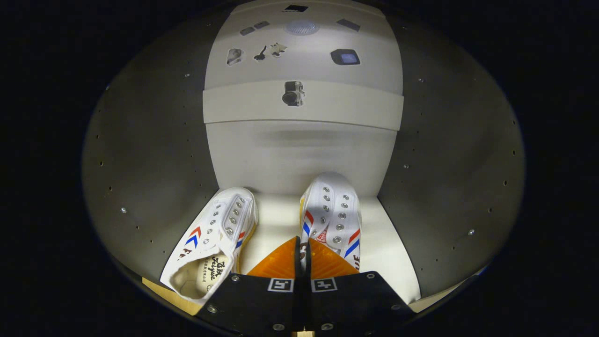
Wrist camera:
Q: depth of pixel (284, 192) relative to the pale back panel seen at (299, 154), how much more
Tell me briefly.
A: The gap is 46 mm.
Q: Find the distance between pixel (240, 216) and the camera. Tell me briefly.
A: The camera is 184 mm from pixel (240, 216).
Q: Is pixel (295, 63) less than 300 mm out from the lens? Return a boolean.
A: True
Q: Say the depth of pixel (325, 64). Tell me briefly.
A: Depth: 177 mm.
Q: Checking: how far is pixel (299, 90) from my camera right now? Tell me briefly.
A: It's about 199 mm away.
